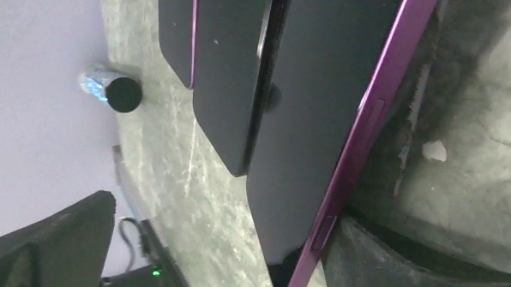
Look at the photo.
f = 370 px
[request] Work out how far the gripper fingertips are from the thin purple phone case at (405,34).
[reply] 4 inches
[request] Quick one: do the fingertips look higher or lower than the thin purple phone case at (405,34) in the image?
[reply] lower
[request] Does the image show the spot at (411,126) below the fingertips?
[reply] no
